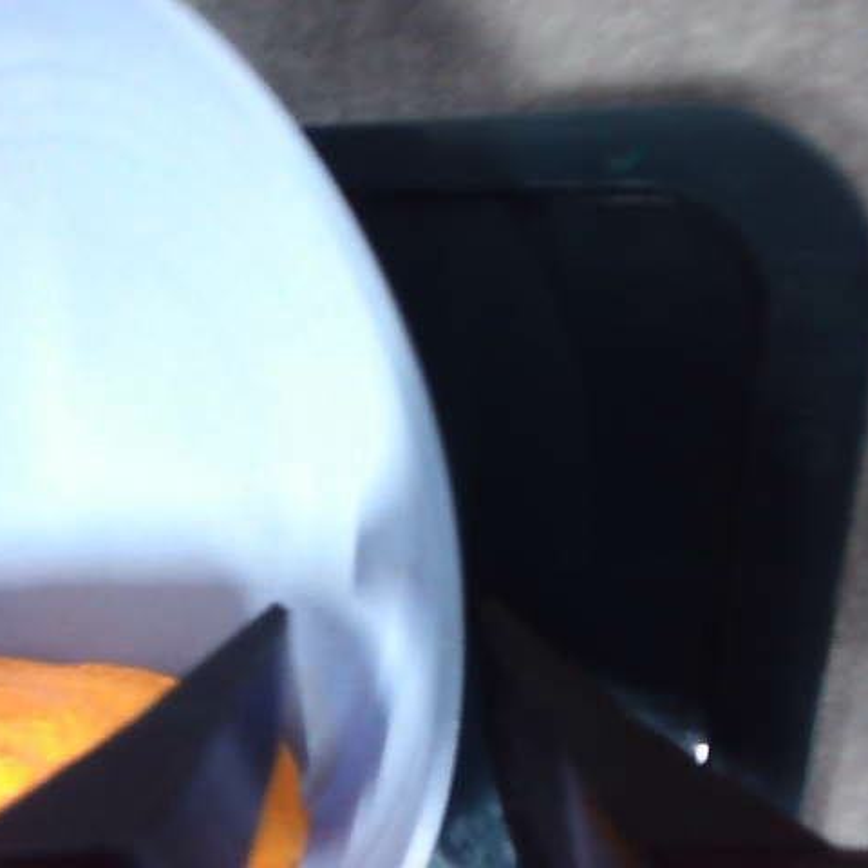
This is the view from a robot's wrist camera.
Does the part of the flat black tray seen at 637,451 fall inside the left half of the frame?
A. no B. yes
A.
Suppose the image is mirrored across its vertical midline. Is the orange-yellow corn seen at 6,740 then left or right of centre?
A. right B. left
A.
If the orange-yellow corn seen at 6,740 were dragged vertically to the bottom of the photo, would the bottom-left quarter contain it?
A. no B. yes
B.
